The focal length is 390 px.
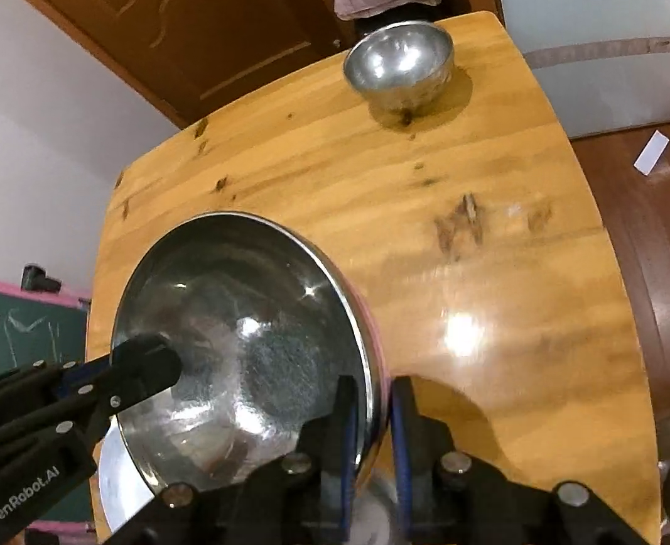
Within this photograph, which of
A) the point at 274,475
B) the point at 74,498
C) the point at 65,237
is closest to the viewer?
the point at 274,475

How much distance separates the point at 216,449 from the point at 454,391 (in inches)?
7.08

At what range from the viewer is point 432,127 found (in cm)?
34.8

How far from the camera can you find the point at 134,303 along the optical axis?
15.3 centimetres

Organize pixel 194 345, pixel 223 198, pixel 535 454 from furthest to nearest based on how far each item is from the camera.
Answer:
pixel 223 198
pixel 535 454
pixel 194 345

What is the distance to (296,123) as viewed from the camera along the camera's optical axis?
436mm

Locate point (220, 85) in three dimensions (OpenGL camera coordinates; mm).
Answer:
(-502, 793, -1447)

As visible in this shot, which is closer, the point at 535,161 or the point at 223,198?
the point at 535,161

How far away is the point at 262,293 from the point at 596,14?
890 millimetres

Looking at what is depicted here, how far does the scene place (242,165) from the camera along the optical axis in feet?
1.484

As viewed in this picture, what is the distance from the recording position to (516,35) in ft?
2.069

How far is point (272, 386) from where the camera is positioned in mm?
154

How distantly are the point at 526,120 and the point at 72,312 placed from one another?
901 mm

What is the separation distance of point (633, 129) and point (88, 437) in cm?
133.7

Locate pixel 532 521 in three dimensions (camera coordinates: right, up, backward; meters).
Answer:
(0.039, -0.051, -0.058)

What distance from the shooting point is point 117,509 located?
1.159 feet

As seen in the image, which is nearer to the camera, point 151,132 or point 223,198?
point 223,198

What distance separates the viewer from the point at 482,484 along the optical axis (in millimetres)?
66

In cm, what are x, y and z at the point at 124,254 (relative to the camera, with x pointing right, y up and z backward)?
(-31.9, 3.0, -51.9)

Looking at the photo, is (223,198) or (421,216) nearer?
(421,216)

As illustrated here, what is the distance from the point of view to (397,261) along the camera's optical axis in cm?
31.8

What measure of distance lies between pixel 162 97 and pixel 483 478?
1795 mm

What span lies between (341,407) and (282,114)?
17.05 inches
